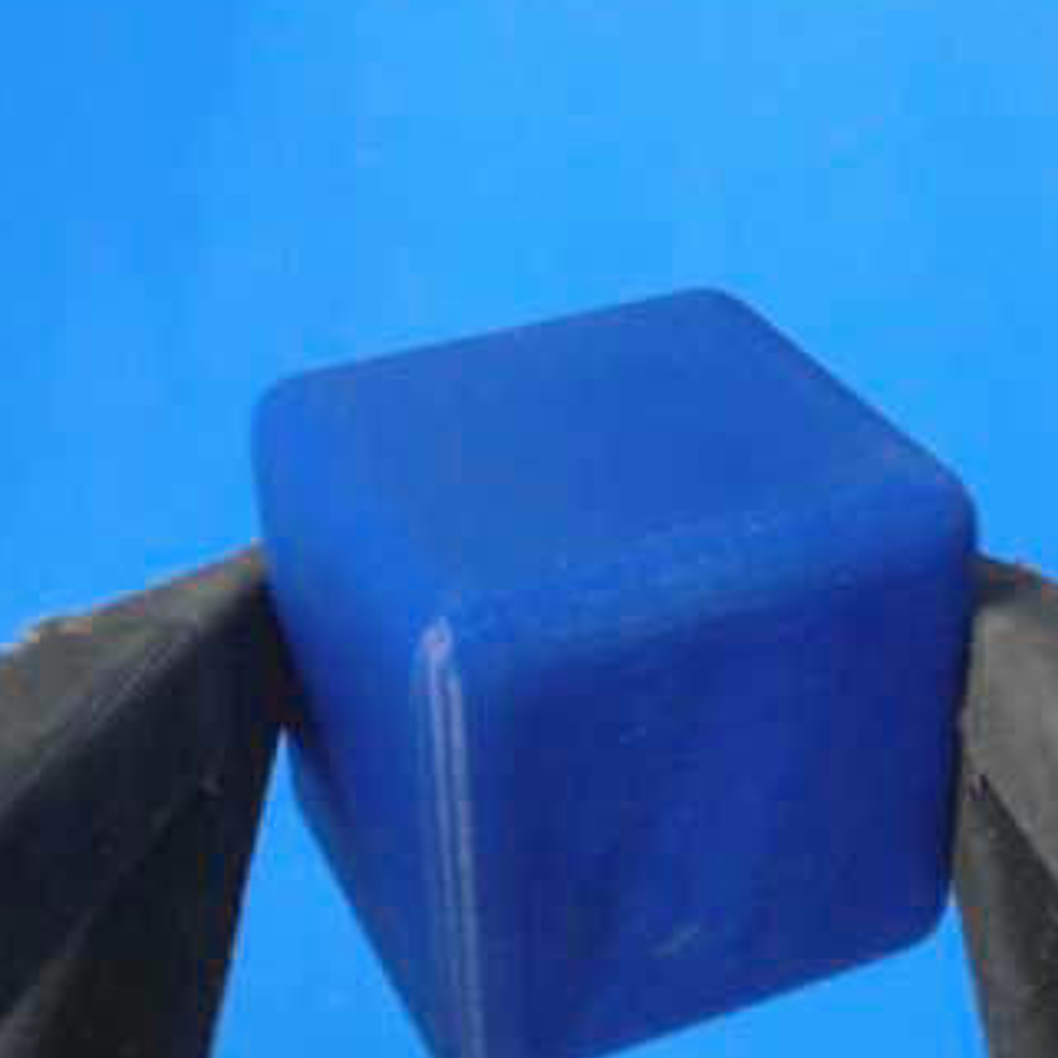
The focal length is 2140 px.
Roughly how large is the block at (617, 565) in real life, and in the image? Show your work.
Real size ≈ 5.3 cm
Opposite edges: (563, 317), (715, 1015)
Size in pixels = √((715 - 563)² + (1015 - 317)²) = 714 px
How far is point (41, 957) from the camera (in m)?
0.11
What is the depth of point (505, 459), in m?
0.14
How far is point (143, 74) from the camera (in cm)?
37.7
